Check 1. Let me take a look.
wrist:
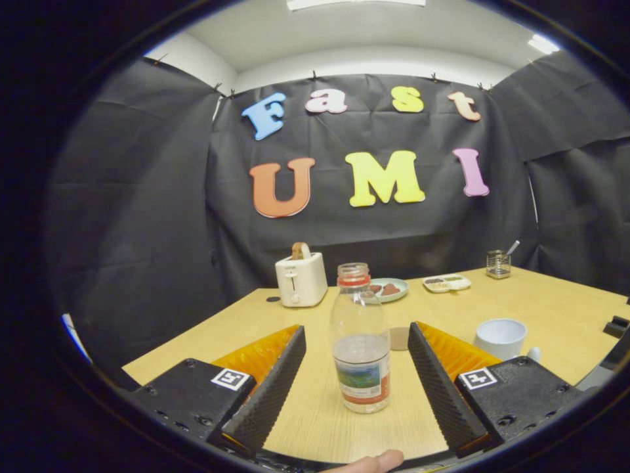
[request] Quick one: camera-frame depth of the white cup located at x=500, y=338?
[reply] The depth is 174 mm.
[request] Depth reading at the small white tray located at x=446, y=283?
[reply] About 578 mm from the camera.
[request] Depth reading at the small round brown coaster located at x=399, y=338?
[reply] Roughly 347 mm from the viewpoint.
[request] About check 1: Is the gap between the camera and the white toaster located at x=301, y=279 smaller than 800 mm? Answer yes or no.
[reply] yes
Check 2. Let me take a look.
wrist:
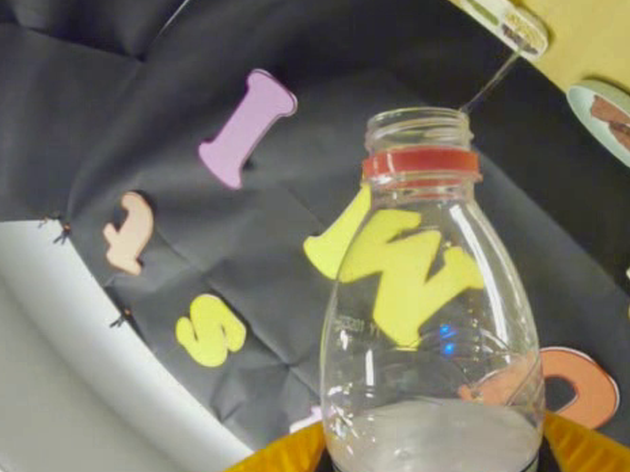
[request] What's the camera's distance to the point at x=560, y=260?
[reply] Maybe 722 mm.
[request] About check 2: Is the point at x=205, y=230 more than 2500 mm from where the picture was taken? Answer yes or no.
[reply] no
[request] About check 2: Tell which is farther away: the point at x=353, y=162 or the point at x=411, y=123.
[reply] The farther one is the point at x=353, y=162.
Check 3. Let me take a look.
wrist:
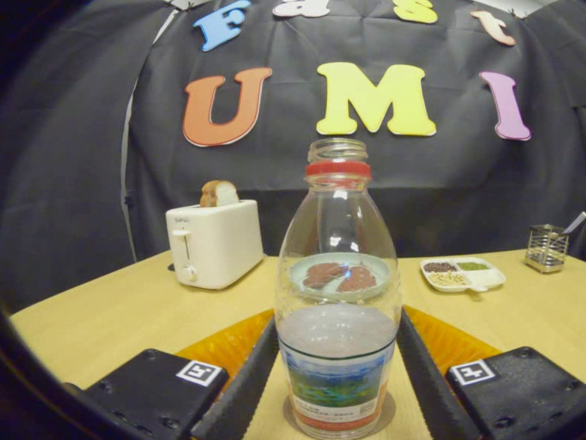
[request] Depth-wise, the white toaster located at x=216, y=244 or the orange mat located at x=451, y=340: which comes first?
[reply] The orange mat, by the look of it.
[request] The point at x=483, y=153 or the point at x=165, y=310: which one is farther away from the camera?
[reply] The point at x=483, y=153 sits farther back.
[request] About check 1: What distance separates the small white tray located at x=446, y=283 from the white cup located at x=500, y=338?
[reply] Looks like 441 mm.
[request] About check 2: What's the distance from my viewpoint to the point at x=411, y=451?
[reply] It's about 88 mm away.
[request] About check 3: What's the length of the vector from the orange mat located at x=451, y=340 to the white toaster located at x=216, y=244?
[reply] They're about 390 mm apart.
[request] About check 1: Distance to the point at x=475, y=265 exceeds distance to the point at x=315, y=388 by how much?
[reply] I'd say 550 mm.
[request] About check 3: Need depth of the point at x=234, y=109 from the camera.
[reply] Somewhere near 685 mm.
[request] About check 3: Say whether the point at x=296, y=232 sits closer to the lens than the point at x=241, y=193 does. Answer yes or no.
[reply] yes
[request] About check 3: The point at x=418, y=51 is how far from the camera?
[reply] Somewhere near 548 mm.
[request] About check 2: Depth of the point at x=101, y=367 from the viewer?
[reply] Looks like 1621 mm.
